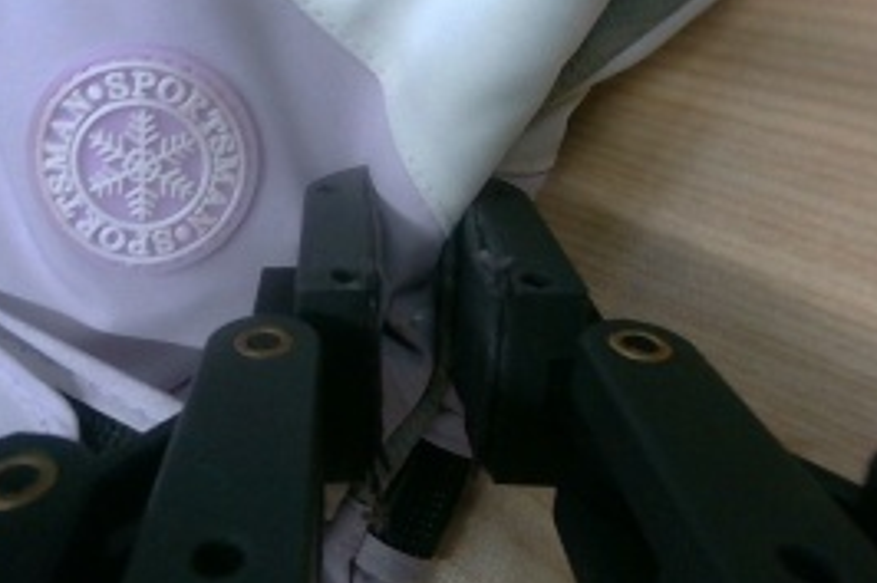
Hey, how wide's the round badge (millimetres)?
=> 27
Can you tell how far the round badge is from the camera (millimetres)?
=> 87
